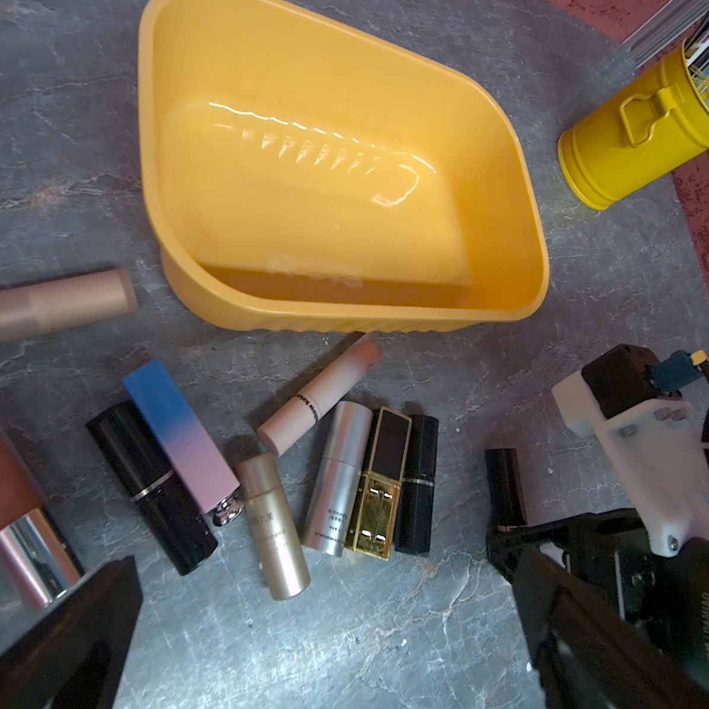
1. Suppose a half-photo thumbnail must include the beige tube. Which half, right or left, should it show?
left
2. Measuring each object's horizontal distance from the right edge of the image, which is closer, the glossy black lipstick or the beige tube?
the glossy black lipstick
3. Would the beige tube need a longer hook than the glossy black lipstick to pull it in to the camera?
no
4. Ranked by vertical place in the image, with rank 1 nearest the top edge, which of the glossy black lipstick or the beige tube has the higher-numbered rank?
the glossy black lipstick
